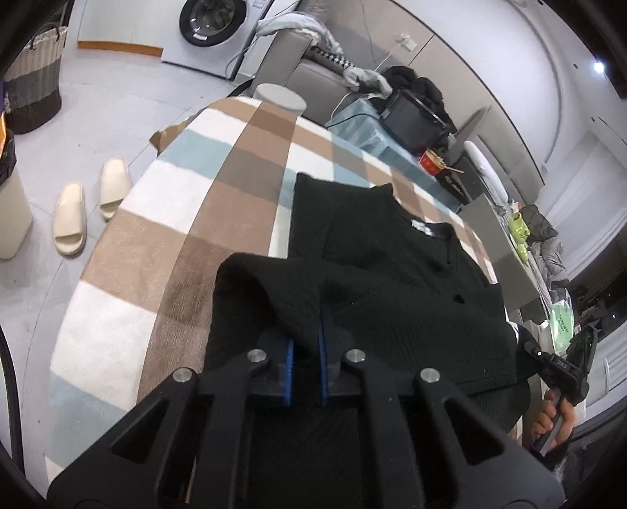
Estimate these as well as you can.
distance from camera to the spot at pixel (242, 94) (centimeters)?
136.3 cm
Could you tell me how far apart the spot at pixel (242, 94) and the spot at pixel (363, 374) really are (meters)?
1.734 m
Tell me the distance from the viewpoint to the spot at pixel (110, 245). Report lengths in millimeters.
142 mm
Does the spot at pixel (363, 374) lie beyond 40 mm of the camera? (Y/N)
Y
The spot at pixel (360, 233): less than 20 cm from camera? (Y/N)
N
